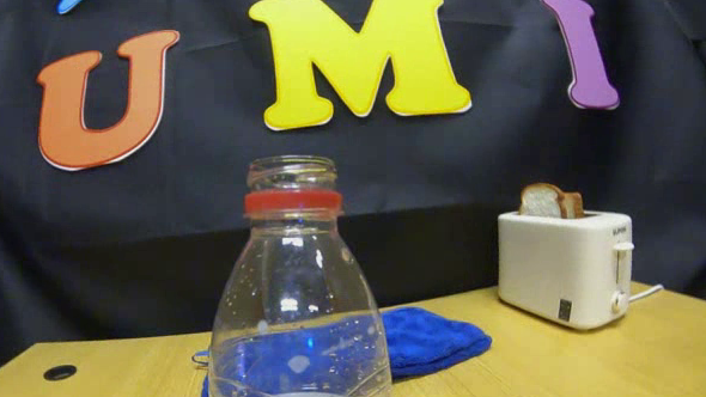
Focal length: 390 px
Please give distance of the surface at [75, 307] from the surface at [592, 182]. Tell me briefly.
Around 99.1 centimetres, point to point.

Please give distance of the surface at [417, 220] from the surface at [19, 175]. Tell me briefly.
Around 69.1 centimetres, point to point.

Please give distance of the surface at [41, 85] from the surface at [274, 291]. Tell me briefly.
Around 74.8 centimetres, point to point.

How far does the camera sit from the surface at [41, 85]? Tell me briefly.
Approximately 50.8 centimetres.

The surface at [274, 291] — depth? Answer in a sentence.
I'd say 9.6 centimetres.

Check if the surface at [294, 218] is closer to camera than the surface at [19, 175].
Yes

Need depth of the surface at [75, 307] from the camera. Tell me briefly.
About 49.5 centimetres from the camera.

